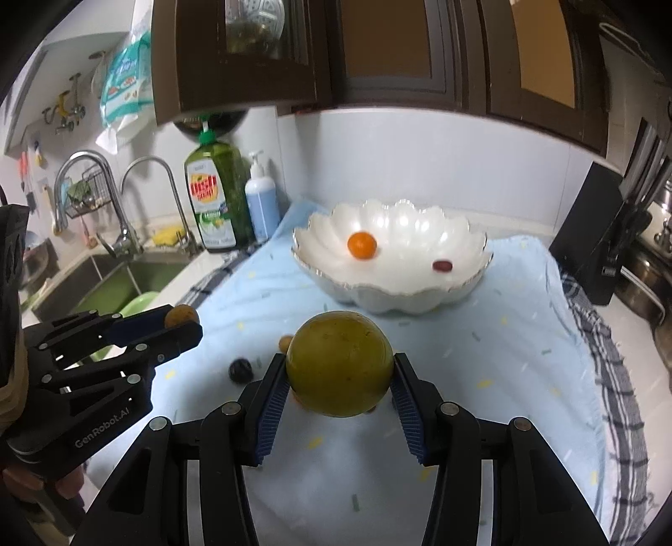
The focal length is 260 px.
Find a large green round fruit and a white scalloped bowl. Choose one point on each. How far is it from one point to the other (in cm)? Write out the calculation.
Large green round fruit: at (339, 357), depth ~ 9.4 cm
White scalloped bowl: at (400, 279), depth ~ 37.0 cm
Gap across the image ~ 9.6 cm
Depth gap = 37.0 - 9.4 = 27.6 cm
Distance = sqrt(gap across the image**2 + depth gap**2) = sqrt(9.6**2 + 27.6**2) = 29.2 cm
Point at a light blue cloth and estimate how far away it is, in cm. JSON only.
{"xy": [507, 353], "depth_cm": 24.9}
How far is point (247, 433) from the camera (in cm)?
6.6
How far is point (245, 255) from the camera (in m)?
0.451
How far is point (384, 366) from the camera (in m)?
0.099
